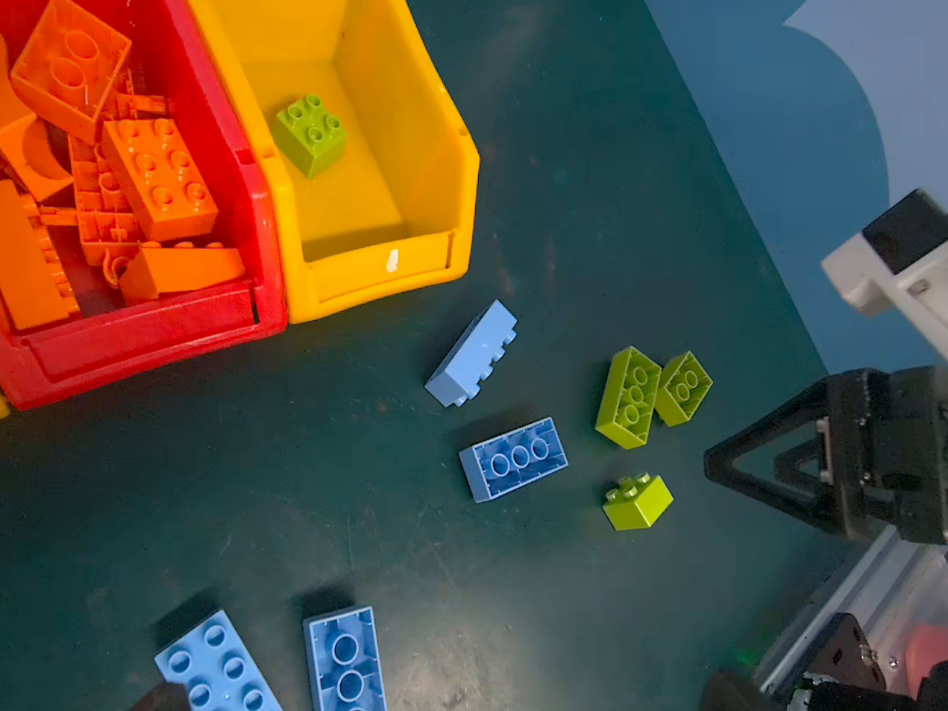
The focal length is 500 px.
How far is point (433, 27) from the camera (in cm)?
39.1
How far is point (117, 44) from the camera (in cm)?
23.2
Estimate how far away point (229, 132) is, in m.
0.214
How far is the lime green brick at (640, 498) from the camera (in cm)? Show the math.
Real size ≈ 4.3 cm
Edge pixels: (609, 519), (664, 484)
Size in the image = √((664 − 609)² + (519 − 484)²) = 65 px
Distance = focal length × real size / size in the image = 500 × 4.3 / 65 = 33.1 cm
